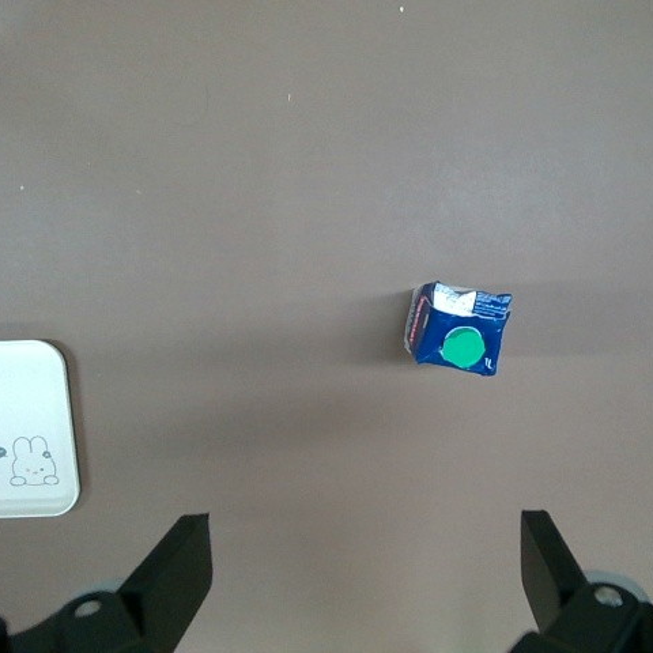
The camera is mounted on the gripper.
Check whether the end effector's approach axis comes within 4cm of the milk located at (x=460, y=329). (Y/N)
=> N
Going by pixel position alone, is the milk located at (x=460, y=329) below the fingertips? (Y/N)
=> N
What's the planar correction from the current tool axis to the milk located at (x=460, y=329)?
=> right 6.1cm, up 2.8cm
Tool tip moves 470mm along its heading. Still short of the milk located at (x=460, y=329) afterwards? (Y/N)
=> N
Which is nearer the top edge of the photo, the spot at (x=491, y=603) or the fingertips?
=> the fingertips
